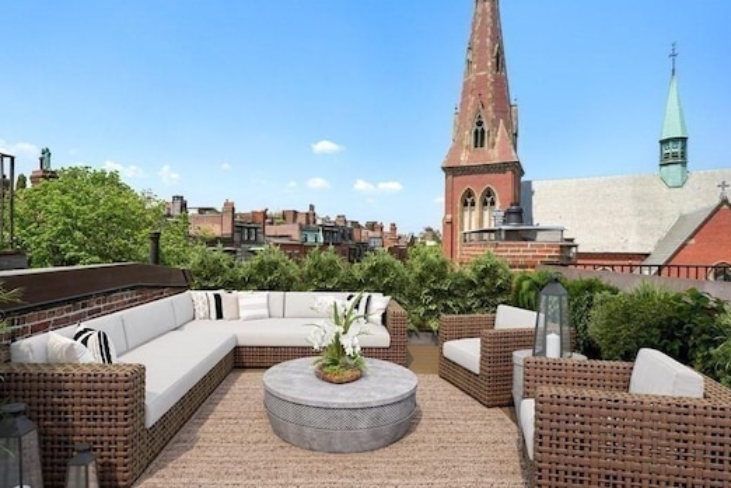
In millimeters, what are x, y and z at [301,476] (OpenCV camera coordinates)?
(-411, 1486, 2694)

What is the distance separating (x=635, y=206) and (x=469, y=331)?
23.6 meters

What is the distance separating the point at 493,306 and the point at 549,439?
5189 millimetres

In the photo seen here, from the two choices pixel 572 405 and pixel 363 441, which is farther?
pixel 363 441

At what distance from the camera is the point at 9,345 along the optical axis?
290 cm

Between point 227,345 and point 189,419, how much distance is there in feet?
3.85

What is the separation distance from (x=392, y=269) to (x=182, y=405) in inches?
177

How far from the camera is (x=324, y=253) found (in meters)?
7.50

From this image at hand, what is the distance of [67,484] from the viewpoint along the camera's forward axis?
7.25 feet

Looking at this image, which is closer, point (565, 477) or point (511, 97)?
point (565, 477)

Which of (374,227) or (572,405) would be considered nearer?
(572,405)

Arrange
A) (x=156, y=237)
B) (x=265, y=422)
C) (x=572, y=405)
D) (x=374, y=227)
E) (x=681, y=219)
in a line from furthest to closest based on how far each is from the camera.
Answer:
(x=374, y=227), (x=681, y=219), (x=156, y=237), (x=265, y=422), (x=572, y=405)

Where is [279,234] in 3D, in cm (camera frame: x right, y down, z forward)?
(-920, -93, 4503)

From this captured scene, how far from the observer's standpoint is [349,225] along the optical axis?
2305 inches

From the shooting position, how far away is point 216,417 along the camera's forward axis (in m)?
3.68

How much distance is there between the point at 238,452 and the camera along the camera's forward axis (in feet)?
9.89

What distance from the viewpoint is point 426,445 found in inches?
127

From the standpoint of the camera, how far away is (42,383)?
8.11 ft

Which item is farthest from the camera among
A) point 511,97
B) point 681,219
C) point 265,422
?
point 511,97

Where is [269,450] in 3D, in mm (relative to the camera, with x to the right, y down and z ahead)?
(-700, 1501, 3048)

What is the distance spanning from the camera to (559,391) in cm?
232

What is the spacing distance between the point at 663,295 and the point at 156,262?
7409mm

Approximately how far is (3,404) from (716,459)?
3834 millimetres
